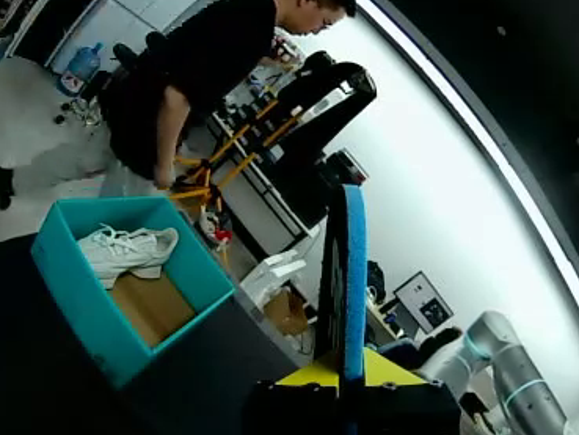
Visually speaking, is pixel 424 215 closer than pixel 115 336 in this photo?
No

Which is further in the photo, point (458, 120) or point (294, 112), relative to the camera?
point (458, 120)

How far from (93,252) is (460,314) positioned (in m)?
3.355

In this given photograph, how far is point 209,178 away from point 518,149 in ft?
9.110

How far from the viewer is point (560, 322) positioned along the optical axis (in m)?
2.746

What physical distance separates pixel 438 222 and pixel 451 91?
1.265m

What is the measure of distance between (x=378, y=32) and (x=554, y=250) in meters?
2.890

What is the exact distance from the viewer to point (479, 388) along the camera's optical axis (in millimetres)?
2827

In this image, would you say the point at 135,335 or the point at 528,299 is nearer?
the point at 135,335

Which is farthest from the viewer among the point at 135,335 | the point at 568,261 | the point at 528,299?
the point at 528,299

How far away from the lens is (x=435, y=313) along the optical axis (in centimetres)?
296.7

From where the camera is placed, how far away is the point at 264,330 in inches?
40.82

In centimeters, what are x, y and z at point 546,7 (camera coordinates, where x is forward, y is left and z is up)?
(151.0, -178.0, 160.8)

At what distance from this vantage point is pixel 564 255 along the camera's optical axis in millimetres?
2342

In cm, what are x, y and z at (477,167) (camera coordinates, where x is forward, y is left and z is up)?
(289.2, -185.2, 51.7)

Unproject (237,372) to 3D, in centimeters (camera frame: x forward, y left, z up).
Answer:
(77.2, 14.5, -38.8)

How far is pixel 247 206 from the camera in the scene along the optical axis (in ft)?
11.054

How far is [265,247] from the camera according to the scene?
11.033ft

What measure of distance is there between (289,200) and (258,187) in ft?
2.061

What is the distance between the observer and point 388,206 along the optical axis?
3069 millimetres

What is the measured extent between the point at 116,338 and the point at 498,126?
306.6 cm

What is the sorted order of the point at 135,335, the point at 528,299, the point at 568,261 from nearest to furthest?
the point at 135,335
the point at 568,261
the point at 528,299

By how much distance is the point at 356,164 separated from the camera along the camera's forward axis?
2912 millimetres
